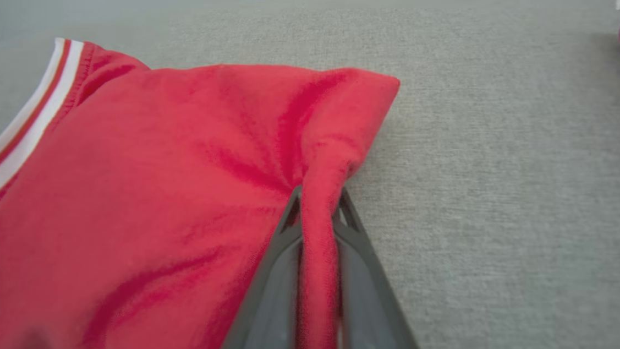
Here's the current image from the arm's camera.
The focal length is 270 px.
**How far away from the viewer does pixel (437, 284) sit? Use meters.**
0.106 meters or so.

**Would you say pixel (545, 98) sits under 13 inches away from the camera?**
Yes

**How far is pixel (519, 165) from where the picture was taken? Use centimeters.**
The depth is 13.0 centimeters.

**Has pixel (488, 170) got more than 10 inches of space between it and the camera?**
No

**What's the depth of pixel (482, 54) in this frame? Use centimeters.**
Its depth is about 18.2 centimeters.

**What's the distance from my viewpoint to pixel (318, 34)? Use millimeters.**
The depth is 224 millimeters.

